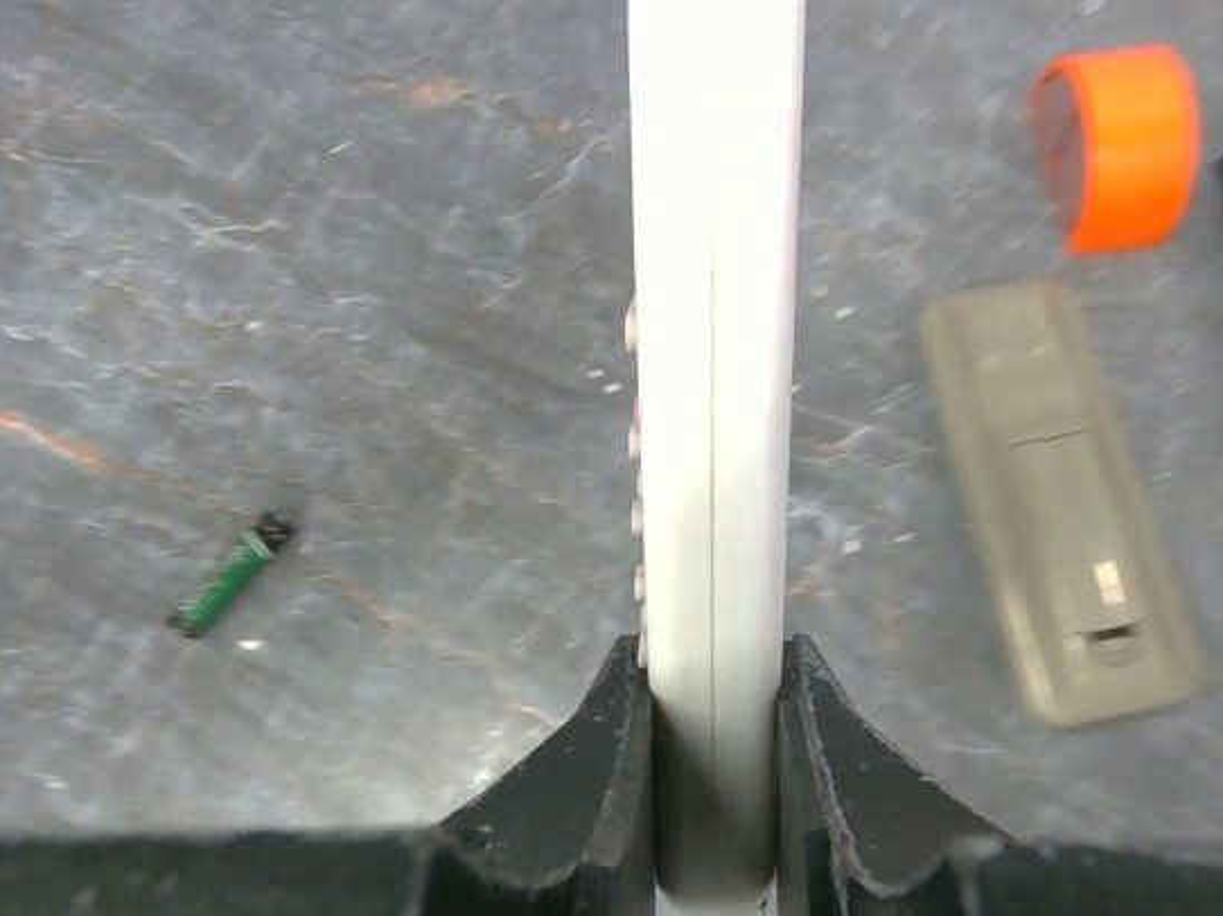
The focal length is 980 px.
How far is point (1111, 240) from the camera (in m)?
0.308
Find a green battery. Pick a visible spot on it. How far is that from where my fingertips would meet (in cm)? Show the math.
Where the fingertips would meet: at (722, 654), depth ≈ 15.0 cm
Green battery: at (269, 535), depth ≈ 29.2 cm
Forward = object depth − fingertip depth = 29.2 − 15.0 = 14.2 cm
Right of the fingertips ≈ -13.7 cm
Down from the fingertips ≈ -1.9 cm
Distance = √(forward² + right² + down²) = √(14.2² + (-13.7)² + (-1.9)²) = 19.8 cm
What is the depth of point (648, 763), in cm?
10.3
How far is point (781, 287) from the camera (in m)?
0.098
